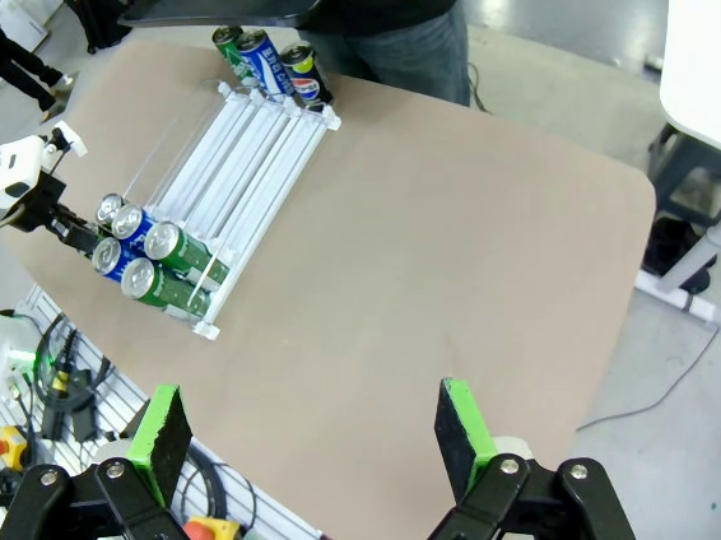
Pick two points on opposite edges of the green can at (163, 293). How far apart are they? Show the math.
True span ≈ 4.5 cm
Opposite edges: (157, 306), (173, 274)
Span in the image = sqrt((173 - 157)^2 + (306 - 274)^2) = 36 px
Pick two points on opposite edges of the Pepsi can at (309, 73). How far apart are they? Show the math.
True span ≈ 4.6 cm
Opposite edges: (291, 81), (320, 69)
Span in the image = sqrt((320 - 291)^2 + (81 - 69)^2) = 31 px
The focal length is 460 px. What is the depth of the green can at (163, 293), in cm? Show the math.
Depth = focal length * true span / span in the image = 460 * 4.5 / 36 = 57.5 cm
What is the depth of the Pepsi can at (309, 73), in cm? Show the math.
Depth = focal length * true span / span in the image = 460 * 4.6 / 31 = 68.3 cm
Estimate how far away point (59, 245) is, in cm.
82.8
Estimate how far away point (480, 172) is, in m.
0.590
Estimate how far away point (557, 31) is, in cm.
167.3
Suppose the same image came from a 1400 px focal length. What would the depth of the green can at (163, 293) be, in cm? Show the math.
Depth = focal length * true span / span in the image = 1400 * 4.5 / 36 = 175.0 cm
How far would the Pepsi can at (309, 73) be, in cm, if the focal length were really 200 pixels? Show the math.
Depth = focal length * true span / span in the image = 200 * 4.6 / 31 = 29.7 cm
